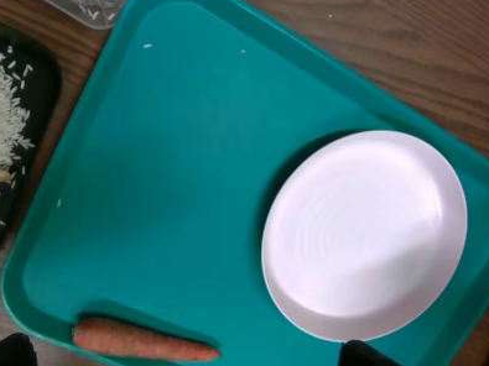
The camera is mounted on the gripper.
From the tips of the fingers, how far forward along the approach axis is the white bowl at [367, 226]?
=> Something like 9.5 inches.
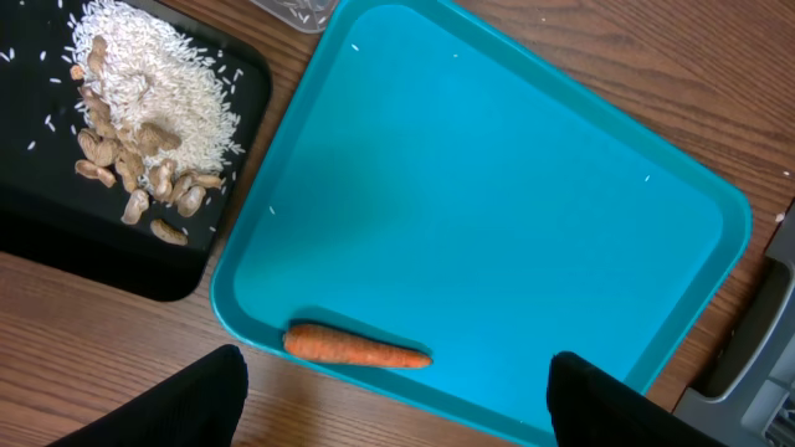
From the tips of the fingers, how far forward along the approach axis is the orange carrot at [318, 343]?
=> Something like 7.0 inches.
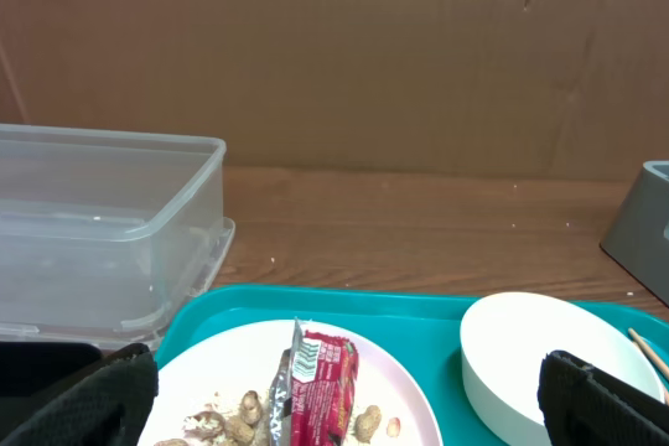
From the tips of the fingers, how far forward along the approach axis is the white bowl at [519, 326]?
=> Something like 6.9 inches.
